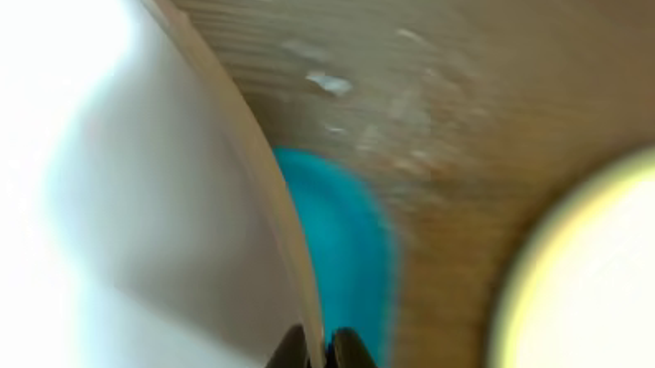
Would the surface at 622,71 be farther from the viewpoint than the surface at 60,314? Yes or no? Yes.
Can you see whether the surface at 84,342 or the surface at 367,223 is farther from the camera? The surface at 367,223.
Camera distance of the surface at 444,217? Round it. 9 inches.
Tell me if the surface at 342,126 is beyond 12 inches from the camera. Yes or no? No.
